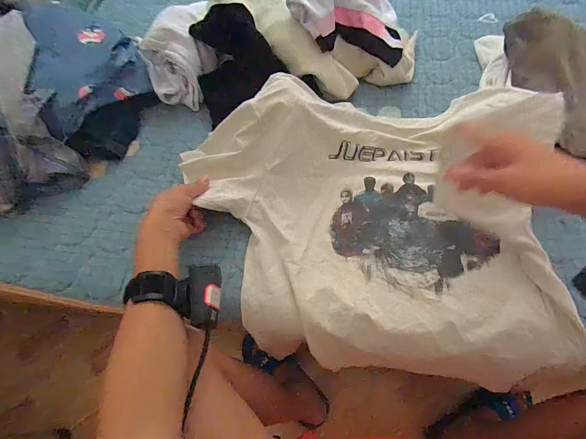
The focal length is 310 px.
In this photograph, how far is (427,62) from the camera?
0.65 metres

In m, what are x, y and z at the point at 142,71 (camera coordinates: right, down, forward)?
(-0.280, -0.277, 0.622)

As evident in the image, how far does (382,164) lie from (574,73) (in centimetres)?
34.8

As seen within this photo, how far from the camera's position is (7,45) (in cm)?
55.3

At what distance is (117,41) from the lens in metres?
0.60

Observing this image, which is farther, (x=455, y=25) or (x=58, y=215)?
(x=455, y=25)

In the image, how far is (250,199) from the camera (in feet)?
1.62

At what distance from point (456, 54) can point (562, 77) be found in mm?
216

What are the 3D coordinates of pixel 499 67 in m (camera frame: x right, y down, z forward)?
(0.378, -0.274, 0.554)

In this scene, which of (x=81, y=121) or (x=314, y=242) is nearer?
(x=314, y=242)

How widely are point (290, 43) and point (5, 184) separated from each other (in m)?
0.52

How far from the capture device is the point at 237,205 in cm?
48.7

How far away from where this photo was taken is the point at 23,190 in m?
0.53

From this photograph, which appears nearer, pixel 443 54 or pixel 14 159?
pixel 14 159

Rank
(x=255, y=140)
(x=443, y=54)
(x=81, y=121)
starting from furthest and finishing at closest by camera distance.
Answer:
(x=443, y=54) > (x=81, y=121) > (x=255, y=140)

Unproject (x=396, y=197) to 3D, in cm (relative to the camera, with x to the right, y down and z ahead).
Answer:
(17.6, -3.6, 50.9)

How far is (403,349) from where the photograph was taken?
42.4 cm

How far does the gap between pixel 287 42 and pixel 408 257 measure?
1.411 feet

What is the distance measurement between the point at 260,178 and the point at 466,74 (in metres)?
0.49

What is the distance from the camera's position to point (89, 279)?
498 mm

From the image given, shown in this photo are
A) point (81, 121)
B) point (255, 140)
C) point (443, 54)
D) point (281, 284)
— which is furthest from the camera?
point (443, 54)

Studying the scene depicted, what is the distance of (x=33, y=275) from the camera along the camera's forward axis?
50.3 centimetres

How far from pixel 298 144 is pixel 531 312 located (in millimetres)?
419
